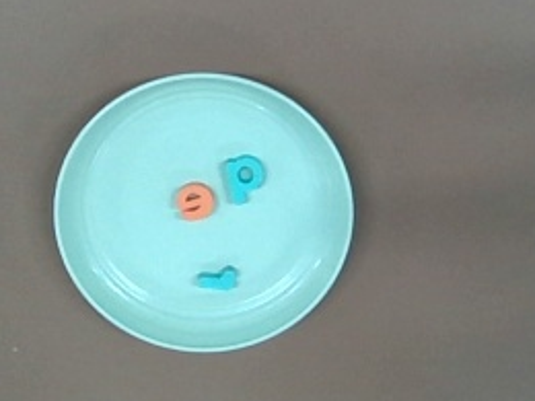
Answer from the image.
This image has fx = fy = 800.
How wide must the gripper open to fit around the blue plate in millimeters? I'd put it at 198 millimeters.
